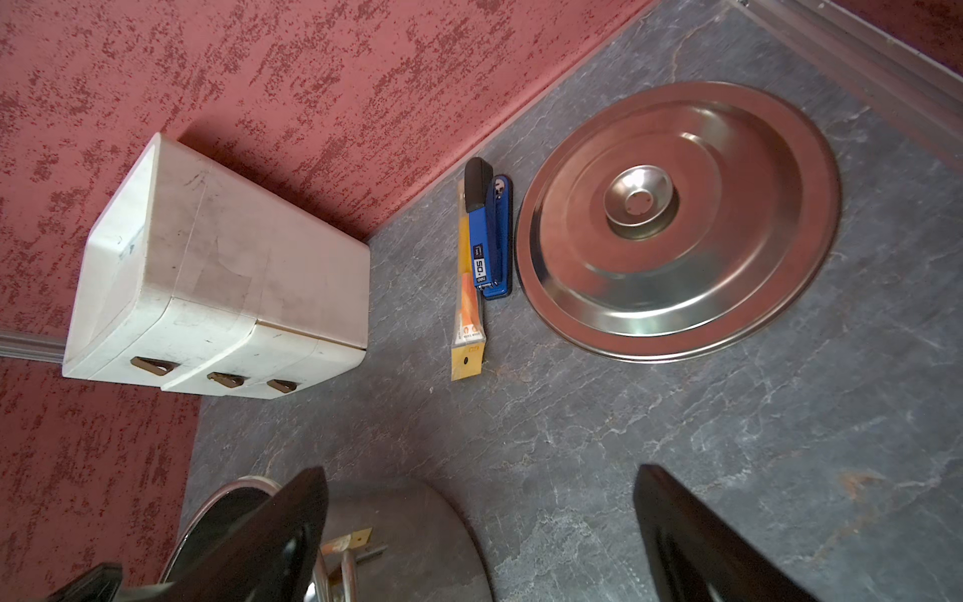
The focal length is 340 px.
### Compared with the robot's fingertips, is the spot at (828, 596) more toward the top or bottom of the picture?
Bottom

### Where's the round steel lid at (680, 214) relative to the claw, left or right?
Right

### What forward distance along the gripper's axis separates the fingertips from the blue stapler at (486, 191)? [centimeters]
33 cm

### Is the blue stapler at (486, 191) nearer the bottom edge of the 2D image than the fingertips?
No

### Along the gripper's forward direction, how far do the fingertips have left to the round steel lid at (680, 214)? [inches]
9 in

